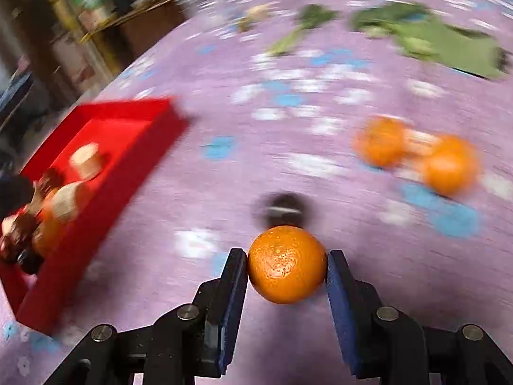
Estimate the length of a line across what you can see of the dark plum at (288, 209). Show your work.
Actual size ≈ 2.5 cm
Edge pixels: (262, 210), (308, 209)
Size in the image = sqrt((308 - 262)^2 + (210 - 209)^2) = 46 px
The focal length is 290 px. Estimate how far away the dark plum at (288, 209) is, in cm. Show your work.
Distance = focal length * actual size / size in the image = 290 * 2.5 / 46 = 15.8 cm
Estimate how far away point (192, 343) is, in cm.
6.8
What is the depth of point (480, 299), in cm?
11.1
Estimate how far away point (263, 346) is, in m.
0.127
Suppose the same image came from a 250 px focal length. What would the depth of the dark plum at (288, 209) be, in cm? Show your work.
Distance = focal length * actual size / size in the image = 250 * 2.5 / 46 = 13.6 cm
